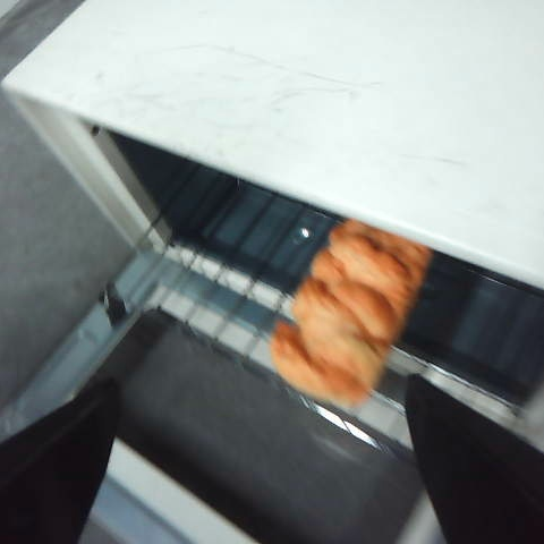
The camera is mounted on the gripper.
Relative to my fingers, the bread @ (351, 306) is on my right.
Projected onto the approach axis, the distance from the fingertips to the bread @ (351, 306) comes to 11.9 cm.
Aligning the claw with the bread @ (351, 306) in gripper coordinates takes 4.3 cm right and 3.3 cm down.
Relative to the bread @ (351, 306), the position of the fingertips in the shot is lower.
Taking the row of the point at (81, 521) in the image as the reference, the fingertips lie above it.
